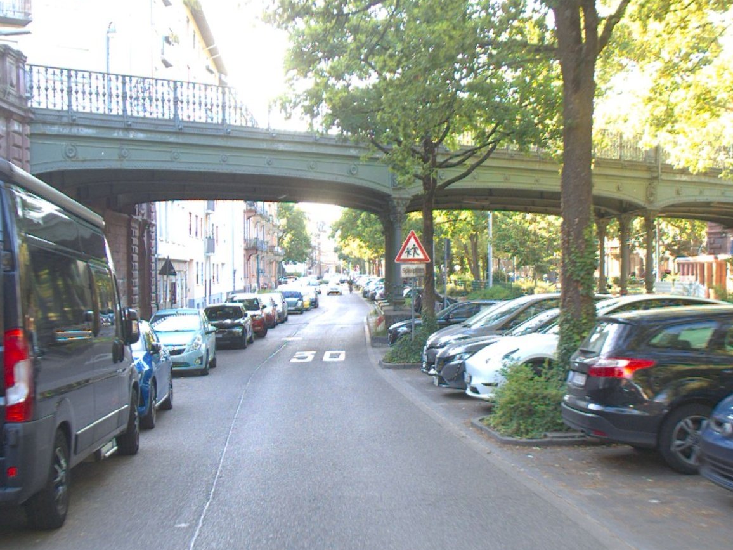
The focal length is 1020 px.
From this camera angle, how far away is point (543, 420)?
1181cm

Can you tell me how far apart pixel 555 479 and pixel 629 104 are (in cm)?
2298

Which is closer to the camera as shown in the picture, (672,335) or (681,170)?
(672,335)

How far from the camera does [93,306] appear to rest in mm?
9076

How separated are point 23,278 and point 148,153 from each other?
23.5 meters

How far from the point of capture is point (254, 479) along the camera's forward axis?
9329 mm

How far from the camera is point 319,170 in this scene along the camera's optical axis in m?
33.2

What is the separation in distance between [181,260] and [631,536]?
49308mm

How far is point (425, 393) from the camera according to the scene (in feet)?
56.8

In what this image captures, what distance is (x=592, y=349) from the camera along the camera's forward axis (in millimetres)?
10160

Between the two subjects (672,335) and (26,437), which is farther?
(672,335)

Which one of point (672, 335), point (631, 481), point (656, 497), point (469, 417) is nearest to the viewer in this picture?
point (656, 497)

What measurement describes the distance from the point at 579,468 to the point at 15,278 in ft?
18.0

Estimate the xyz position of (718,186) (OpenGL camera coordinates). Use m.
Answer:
(15.52, 3.73, -45.45)

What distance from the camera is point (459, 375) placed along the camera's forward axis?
1695 centimetres

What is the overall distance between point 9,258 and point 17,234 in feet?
0.89

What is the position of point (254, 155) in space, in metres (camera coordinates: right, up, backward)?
(-3.46, 3.51, -31.72)

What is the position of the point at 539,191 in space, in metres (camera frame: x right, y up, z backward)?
(7.44, 3.42, -44.12)

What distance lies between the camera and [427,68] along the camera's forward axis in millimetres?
14052

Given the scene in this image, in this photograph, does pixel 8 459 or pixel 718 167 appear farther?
pixel 718 167

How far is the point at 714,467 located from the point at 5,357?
5.26m

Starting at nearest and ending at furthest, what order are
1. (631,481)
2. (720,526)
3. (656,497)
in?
(720,526) < (656,497) < (631,481)

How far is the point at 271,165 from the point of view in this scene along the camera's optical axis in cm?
3204
